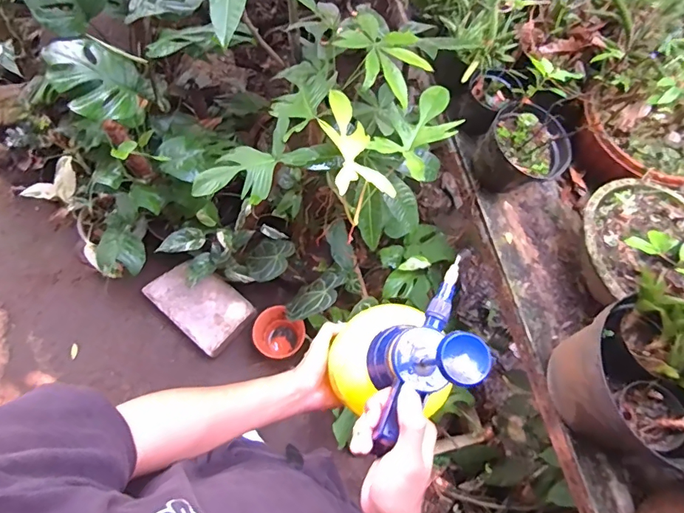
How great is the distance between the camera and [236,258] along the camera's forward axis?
1346 millimetres

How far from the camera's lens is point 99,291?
4.830 ft

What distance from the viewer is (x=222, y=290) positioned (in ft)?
4.672

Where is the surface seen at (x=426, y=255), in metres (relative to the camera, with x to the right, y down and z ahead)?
(0.230, -0.005, 1.250)

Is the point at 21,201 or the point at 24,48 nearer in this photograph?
the point at 24,48

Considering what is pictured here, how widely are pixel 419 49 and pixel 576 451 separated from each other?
79.9cm

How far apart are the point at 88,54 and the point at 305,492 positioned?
991 millimetres

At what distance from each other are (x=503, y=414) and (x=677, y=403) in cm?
64.5

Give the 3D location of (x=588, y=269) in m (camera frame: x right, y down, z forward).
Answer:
(0.517, 0.026, 0.979)

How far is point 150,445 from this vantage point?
42.1 cm

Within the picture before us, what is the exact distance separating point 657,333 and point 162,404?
0.757 meters

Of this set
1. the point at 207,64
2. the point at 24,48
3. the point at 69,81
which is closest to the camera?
the point at 69,81

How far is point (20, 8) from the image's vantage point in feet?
3.384

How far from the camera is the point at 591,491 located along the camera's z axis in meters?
0.821

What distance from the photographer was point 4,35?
1.051 m

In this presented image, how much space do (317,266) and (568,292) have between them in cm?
73.3

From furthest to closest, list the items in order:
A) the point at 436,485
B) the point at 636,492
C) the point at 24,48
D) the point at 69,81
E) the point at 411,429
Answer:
the point at 436,485, the point at 24,48, the point at 69,81, the point at 636,492, the point at 411,429

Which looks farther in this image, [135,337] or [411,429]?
[135,337]

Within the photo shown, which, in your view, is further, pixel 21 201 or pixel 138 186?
pixel 21 201

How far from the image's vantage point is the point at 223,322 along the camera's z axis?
140.6cm

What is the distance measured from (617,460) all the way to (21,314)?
168.5 cm

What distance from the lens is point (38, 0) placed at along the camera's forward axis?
0.930 metres

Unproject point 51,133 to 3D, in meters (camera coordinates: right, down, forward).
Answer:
(-0.901, -0.380, 1.338)
